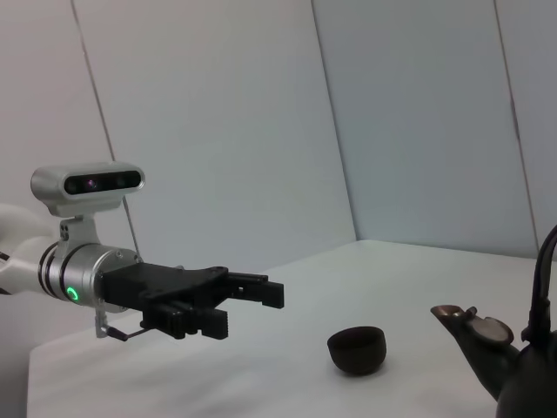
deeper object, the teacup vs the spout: teacup
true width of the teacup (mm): 48
